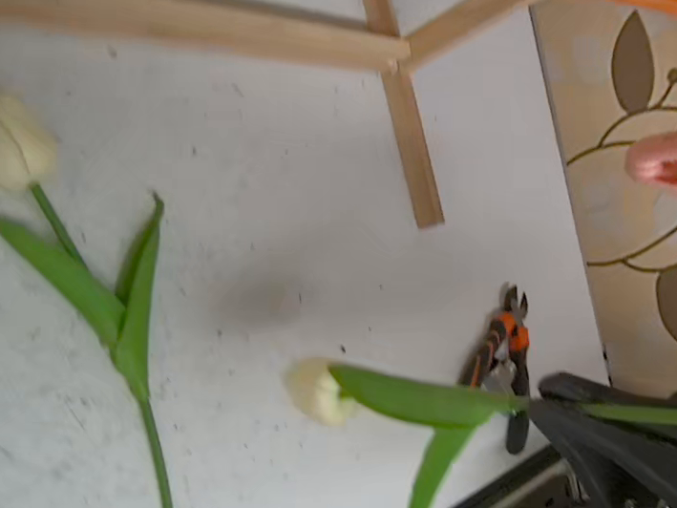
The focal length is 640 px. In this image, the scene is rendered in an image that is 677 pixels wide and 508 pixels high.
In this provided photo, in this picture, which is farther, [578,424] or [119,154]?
[119,154]

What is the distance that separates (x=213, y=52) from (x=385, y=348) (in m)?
0.235

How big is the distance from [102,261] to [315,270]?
143mm

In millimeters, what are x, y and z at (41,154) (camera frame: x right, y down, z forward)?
(-148, -46, 404)

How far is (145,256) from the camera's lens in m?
0.426

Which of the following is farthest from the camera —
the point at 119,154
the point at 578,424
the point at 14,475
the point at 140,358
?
the point at 119,154

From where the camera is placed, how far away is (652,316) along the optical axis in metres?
0.761

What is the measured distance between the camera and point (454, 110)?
2.110ft

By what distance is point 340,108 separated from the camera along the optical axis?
0.556 metres

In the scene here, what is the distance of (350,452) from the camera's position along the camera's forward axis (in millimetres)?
487

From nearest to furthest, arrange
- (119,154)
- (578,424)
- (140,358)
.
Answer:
1. (578,424)
2. (140,358)
3. (119,154)

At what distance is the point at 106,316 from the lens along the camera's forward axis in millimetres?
410

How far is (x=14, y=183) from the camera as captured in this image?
40.3 cm

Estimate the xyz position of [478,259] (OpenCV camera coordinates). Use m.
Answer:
(0.141, 0.005, 0.619)

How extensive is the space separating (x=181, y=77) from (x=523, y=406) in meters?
0.324

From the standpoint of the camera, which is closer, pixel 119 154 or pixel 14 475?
pixel 14 475

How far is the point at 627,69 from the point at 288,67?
46.3 centimetres

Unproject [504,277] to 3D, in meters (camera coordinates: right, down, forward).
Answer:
(0.173, 0.023, 0.640)

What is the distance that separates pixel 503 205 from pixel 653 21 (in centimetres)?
30.9

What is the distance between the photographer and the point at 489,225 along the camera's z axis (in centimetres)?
64.0

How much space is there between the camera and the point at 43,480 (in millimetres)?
378

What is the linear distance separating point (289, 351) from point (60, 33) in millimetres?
221
